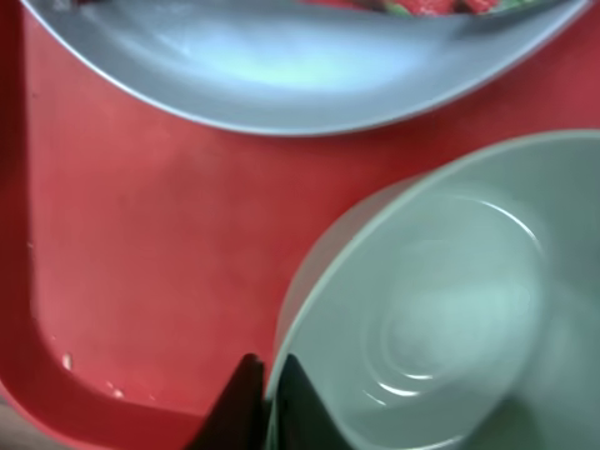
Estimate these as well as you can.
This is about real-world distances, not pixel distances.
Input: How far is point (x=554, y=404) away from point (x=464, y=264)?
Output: 2.0 inches
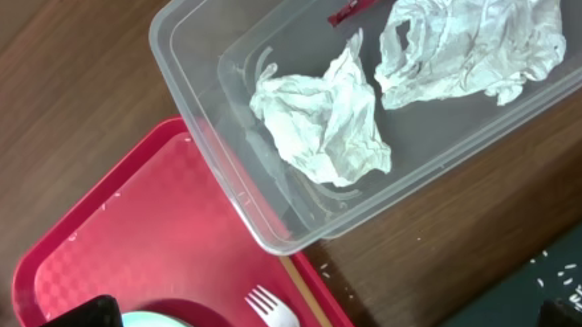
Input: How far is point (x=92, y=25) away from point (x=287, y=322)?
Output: 13.8 inches
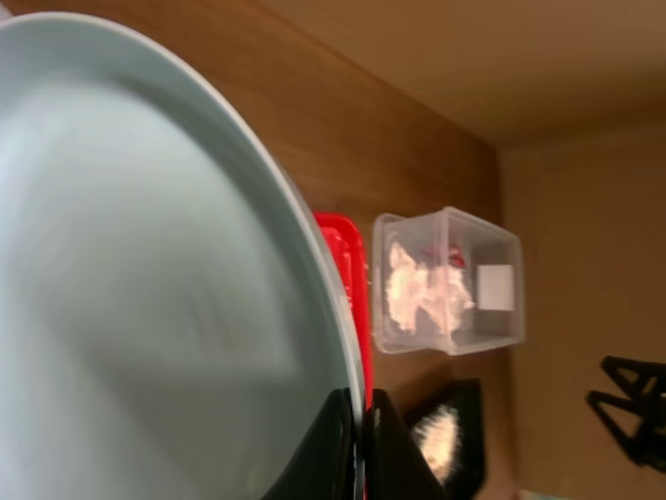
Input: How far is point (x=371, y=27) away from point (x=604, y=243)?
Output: 26.5 inches
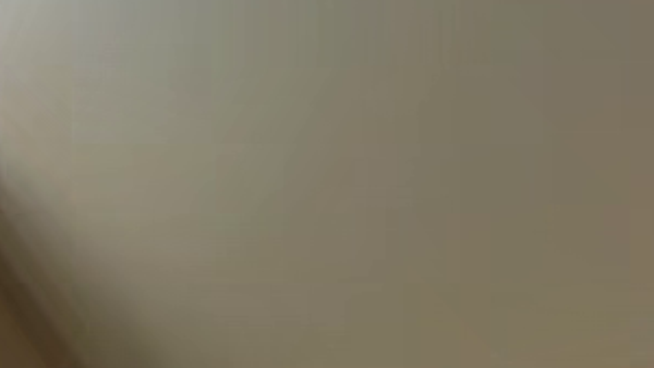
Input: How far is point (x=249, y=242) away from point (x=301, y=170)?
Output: 5.0 inches
